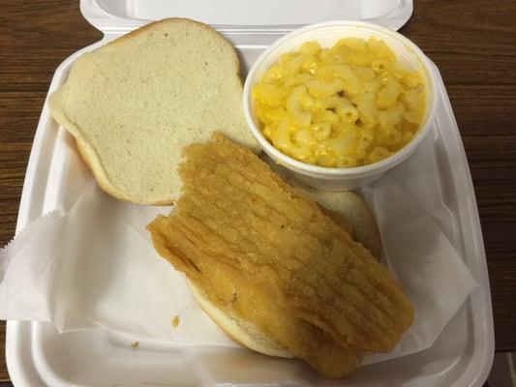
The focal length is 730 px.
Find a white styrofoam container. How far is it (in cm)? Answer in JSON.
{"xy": [329, 40], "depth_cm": 42.4}
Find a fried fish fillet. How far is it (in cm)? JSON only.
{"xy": [278, 259], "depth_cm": 35.1}
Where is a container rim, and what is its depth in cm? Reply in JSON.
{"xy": [331, 169], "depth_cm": 37.8}
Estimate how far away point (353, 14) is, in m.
0.52
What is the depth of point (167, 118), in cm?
42.4
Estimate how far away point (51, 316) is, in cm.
34.9
